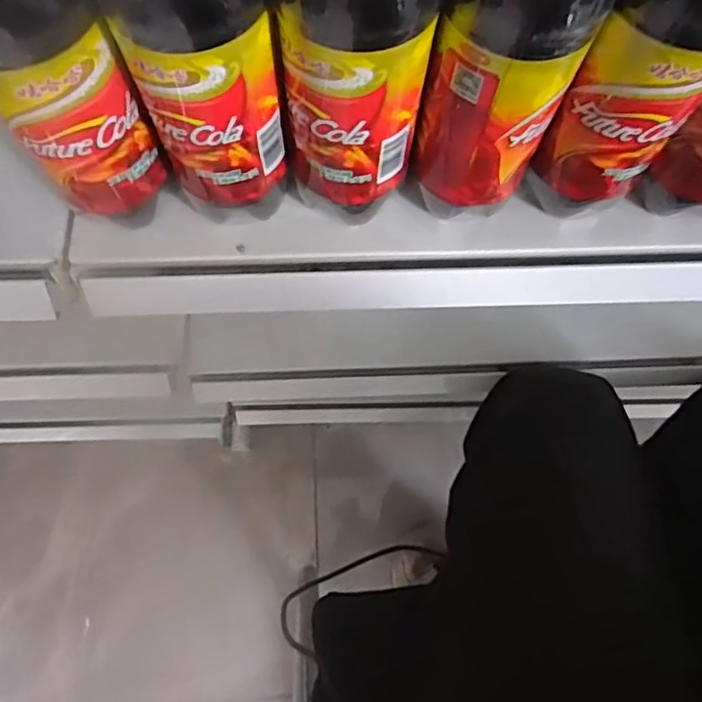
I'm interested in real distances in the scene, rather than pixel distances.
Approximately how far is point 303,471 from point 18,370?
53.4 cm

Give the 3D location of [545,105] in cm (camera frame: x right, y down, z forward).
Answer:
(7.9, -10.1, 23.7)

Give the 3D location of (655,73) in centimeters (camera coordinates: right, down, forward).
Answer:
(11.8, -10.8, 22.3)

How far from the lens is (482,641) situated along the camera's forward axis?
0.537 meters

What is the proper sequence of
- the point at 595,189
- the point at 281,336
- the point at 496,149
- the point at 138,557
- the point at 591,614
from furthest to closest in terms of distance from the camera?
the point at 138,557
the point at 281,336
the point at 591,614
the point at 595,189
the point at 496,149

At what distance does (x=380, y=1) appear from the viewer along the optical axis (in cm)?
19.8

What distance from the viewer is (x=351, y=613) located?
22.47 inches

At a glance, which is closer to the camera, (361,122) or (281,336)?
(361,122)

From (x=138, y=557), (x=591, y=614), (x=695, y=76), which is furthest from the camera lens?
(x=138, y=557)

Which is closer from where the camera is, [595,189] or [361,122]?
[361,122]

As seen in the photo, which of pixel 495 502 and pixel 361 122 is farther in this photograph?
pixel 495 502

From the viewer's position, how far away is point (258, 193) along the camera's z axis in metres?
0.303

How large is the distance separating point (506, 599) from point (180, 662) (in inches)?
25.06

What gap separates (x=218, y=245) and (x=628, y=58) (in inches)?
9.33

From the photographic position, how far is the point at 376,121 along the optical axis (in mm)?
242

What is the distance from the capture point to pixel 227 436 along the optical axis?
905 mm

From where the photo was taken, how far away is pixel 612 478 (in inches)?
20.78

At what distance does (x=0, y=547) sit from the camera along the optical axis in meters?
0.997

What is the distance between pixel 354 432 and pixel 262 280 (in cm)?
72.0

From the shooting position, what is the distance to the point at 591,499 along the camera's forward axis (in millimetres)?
512

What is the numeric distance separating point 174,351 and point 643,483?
0.432 metres

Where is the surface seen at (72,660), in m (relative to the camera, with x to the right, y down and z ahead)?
(-0.412, 0.443, 0.991)

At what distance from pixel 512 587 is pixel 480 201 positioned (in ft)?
1.146
